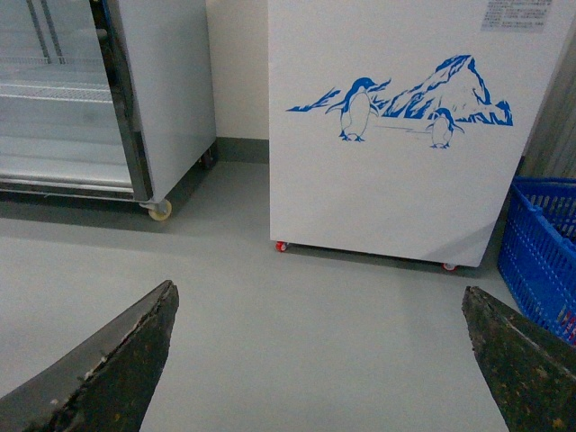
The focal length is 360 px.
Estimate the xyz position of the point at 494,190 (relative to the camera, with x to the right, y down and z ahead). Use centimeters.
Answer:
(42.1, -6.3, 72.6)

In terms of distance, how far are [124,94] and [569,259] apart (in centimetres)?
93.9

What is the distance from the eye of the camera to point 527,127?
648 millimetres

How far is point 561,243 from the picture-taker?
26.06 inches

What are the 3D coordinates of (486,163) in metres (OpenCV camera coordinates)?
(0.389, -0.113, 0.699)

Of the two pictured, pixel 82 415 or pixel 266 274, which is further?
pixel 266 274

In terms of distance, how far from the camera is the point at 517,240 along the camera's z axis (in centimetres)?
78.3

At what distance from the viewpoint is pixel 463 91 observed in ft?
2.10

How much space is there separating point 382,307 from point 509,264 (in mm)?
302

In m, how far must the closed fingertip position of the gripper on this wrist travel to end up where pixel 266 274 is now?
0.80

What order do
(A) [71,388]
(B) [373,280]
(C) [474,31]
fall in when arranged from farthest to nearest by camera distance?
1. (B) [373,280]
2. (C) [474,31]
3. (A) [71,388]

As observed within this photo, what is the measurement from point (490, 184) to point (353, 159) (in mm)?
281

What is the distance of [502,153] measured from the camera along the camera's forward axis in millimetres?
683

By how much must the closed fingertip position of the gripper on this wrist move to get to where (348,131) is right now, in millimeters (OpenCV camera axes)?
(114, -201, 621)

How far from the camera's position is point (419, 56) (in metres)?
0.63

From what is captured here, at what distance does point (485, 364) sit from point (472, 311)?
13 mm

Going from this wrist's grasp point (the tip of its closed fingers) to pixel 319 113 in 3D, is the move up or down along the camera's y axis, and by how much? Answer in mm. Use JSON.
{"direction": "up", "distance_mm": 235}

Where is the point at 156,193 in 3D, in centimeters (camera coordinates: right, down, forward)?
(-33.4, -7.1, 91.0)

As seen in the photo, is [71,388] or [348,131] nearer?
[71,388]

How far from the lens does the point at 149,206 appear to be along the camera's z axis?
1.01 m

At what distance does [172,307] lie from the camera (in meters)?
0.10

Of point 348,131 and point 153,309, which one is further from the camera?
point 348,131

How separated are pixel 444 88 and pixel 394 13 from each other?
156mm

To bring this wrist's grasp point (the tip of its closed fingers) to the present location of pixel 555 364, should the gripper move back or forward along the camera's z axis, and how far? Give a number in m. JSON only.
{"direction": "back", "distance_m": 0.032}

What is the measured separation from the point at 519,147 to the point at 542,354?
0.73m

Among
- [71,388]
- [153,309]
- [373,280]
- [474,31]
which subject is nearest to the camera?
[71,388]

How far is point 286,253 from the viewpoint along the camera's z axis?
960mm
